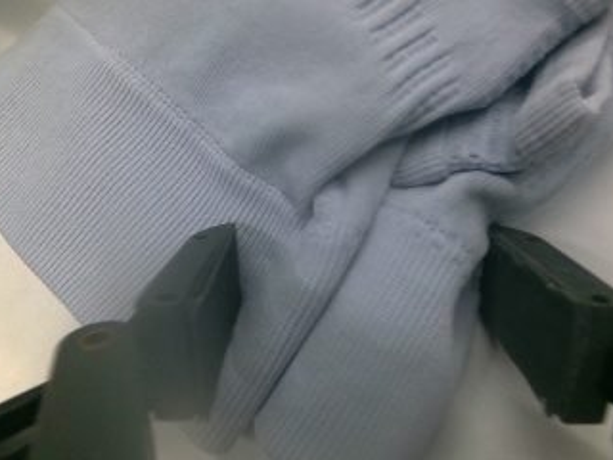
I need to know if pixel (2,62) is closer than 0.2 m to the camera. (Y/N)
Y

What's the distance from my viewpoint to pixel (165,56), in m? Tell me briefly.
About 0.104 m from the camera.

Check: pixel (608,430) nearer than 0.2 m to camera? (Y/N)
Y

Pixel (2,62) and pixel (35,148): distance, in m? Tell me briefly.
It's about 0.036 m.

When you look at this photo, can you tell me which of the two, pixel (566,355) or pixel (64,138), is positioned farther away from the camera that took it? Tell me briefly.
Pixel (64,138).

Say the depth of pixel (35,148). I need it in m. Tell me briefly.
That's 0.112 m.

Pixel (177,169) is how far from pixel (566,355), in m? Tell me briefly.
That's roughly 0.089 m.

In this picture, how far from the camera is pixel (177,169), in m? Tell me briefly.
Looks like 0.103 m.

